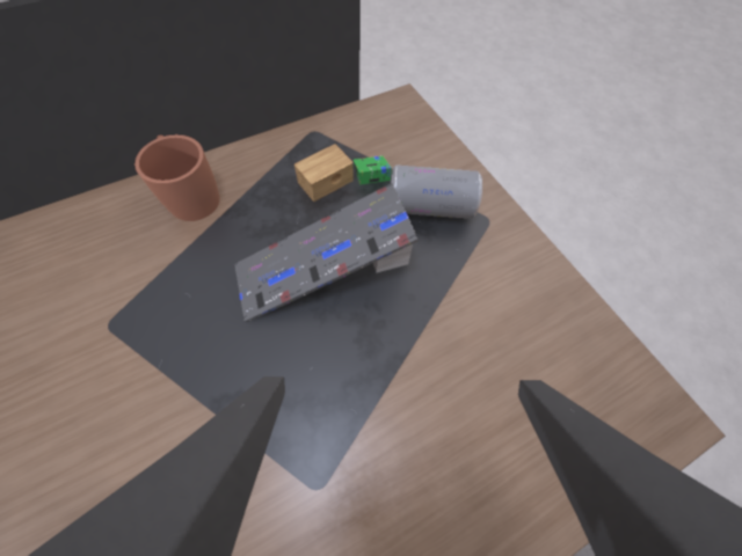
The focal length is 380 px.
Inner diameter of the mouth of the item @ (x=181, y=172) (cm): 7.5
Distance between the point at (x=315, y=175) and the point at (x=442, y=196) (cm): 18.1
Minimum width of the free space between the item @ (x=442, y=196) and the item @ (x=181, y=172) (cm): 24.7
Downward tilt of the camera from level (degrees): 62
